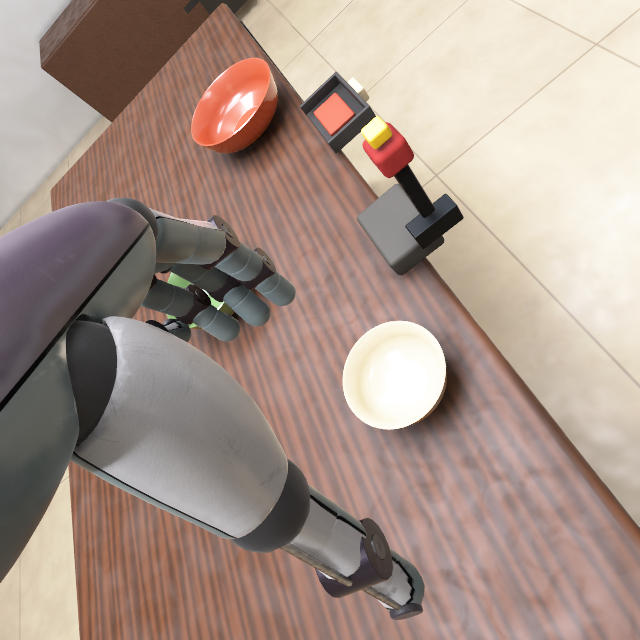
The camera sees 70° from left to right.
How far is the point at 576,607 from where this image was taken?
0.366 metres

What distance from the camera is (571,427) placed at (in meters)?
1.089

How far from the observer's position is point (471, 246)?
1.394 meters

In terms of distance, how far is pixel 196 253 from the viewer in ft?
0.507

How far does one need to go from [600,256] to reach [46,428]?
137.4cm

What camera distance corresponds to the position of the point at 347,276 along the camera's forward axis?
608 millimetres

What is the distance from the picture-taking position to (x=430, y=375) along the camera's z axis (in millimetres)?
488

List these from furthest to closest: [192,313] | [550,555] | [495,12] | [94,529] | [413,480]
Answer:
[495,12] → [94,529] → [413,480] → [550,555] → [192,313]

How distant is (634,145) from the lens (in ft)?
4.063

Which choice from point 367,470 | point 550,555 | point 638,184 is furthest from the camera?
point 638,184

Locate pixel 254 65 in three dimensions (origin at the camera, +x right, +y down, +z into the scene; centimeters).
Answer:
(-11.8, -45.8, 81.8)

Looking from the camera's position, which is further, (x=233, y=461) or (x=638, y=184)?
(x=638, y=184)

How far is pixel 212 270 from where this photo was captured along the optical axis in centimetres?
20.3

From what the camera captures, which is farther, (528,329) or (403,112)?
(403,112)

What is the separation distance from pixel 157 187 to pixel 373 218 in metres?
0.589

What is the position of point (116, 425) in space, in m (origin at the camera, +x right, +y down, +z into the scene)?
(-0.034, 0.018, 0.077)

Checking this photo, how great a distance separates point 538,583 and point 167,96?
1.174 m

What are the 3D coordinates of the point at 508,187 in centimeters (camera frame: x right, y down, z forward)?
(58.0, -40.7, 139.6)

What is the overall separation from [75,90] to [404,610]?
135.40 inches

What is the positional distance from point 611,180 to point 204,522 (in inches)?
57.85

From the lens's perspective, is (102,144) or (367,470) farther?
(102,144)

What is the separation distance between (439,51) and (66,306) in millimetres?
2031

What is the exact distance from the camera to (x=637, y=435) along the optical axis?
1.016 m
